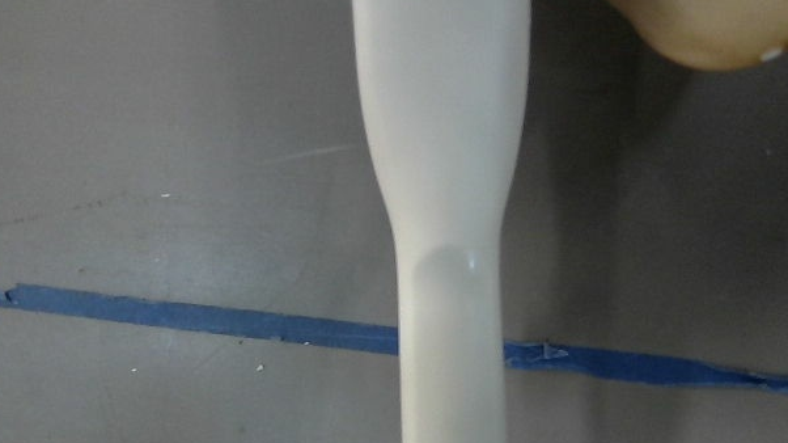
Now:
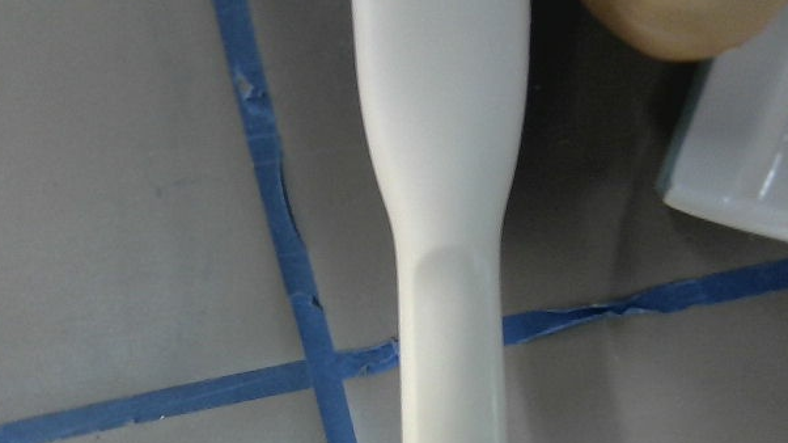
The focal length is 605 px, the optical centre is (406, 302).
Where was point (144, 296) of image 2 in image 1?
[332, 229]
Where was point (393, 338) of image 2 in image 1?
[546, 341]
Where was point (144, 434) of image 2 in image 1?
[284, 353]
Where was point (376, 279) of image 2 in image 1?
[552, 282]
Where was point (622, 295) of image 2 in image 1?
[782, 373]
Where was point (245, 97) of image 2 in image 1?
hidden
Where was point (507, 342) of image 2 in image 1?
[654, 381]
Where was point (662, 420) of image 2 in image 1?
out of view
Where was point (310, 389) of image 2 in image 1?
hidden
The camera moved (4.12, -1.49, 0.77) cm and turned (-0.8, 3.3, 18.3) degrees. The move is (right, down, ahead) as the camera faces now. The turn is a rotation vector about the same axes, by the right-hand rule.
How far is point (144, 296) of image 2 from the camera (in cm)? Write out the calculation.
In image 1: (332, 229)
Lens distortion: small
With the camera's turn undone = (332, 229) rotated by (0.8, -3.3, -18.3) degrees = (276, 253)
Parallax in x = 276 − 144 = 132 px
Pixels from centre = 276 − 406 = -130 px
Depth = (focal length × move right − pixels from centre × move ahead) ÷ parallax = (605 × 4.12 − (-130) × 0.77) ÷ 132 = (2492.6 − (-100.1)) ÷ 132 = 2592.7 ÷ 132 = 19.6 cm
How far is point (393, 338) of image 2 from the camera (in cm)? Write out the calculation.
In image 1: (546, 341)
Lens distortion: small
With the camera's turn undone = (546, 341) rotated by (0.8, -3.3, -18.3) degrees = (514, 292)
Parallax in x = 514 − 393 = 121 px
Pixels from centre = 514 − 406 = 108 px
Depth = (focal length × move right − pixels from centre × move ahead) ÷ parallax = (605 × 4.12 − 108 × 0.77) ÷ 121 = (2492.6 − 83.16) ÷ 121 = 2409.44 ÷ 121 = 19.9 cm
